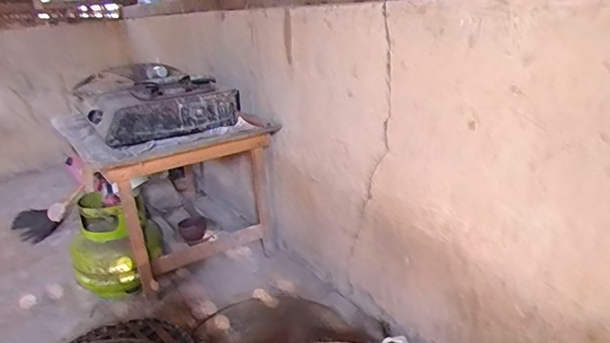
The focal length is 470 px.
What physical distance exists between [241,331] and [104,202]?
1.787ft

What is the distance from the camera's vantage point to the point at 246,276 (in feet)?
5.45

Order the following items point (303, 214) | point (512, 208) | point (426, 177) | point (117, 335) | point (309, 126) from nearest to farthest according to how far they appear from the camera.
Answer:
point (512, 208), point (426, 177), point (117, 335), point (309, 126), point (303, 214)

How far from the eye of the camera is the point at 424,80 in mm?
927

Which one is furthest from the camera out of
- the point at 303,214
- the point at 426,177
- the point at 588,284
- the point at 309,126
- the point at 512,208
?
the point at 303,214

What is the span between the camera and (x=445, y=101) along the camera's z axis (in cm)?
88.1

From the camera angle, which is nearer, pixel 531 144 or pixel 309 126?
pixel 531 144

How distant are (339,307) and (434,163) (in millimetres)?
537

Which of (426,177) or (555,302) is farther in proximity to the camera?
(426,177)

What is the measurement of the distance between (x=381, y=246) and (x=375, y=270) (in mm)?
84

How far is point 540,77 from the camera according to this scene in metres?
0.71

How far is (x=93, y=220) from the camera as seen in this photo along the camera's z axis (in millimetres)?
1384

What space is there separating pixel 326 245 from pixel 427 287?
0.41 metres

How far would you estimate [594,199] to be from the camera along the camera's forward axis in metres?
0.67

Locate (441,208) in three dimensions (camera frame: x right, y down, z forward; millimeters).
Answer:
(272, 74, 929)

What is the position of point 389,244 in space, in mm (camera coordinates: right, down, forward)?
(205, 177, 1139)

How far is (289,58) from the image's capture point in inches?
54.02

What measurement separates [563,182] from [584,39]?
0.684 feet

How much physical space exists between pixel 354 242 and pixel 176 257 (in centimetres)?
55.6

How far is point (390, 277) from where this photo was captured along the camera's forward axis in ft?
3.80

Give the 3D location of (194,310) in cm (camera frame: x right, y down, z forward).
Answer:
(-32.7, 41.0, 137.8)

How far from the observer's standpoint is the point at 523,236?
788mm

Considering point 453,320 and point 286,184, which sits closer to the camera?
point 453,320
